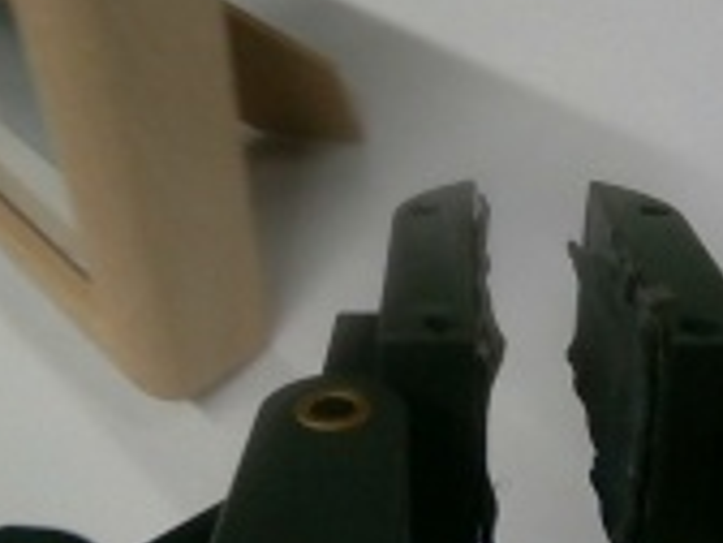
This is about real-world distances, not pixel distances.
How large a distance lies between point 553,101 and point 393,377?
0.515 feet

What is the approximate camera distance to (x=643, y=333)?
8.2cm

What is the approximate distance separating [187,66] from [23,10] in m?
0.028

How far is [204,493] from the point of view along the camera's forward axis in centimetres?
19.5

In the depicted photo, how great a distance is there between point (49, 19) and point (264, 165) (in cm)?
9.2

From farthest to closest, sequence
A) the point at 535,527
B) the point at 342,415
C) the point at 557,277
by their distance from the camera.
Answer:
the point at 557,277 → the point at 535,527 → the point at 342,415

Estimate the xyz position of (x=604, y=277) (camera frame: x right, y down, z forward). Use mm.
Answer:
(25, 1, 96)

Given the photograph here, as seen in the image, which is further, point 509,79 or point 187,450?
point 509,79

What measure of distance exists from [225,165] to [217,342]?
40 mm

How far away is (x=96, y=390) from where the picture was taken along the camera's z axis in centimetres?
21.8

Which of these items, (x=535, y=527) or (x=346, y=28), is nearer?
(x=535, y=527)

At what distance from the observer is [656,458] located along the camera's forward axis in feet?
0.259

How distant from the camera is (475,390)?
77 mm

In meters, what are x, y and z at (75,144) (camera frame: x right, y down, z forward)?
(-0.050, -0.022, 0.168)

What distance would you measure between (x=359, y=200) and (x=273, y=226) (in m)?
0.022

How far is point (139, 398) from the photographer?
213 millimetres

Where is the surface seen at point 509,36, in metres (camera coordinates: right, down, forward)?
(0.039, -0.061, 0.236)

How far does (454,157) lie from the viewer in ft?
0.723

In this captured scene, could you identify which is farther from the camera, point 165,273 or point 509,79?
point 509,79

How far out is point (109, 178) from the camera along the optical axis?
0.558 feet

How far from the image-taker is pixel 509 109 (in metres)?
0.223

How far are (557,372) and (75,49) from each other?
10.6cm

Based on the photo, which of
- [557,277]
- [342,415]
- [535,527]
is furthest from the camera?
[557,277]
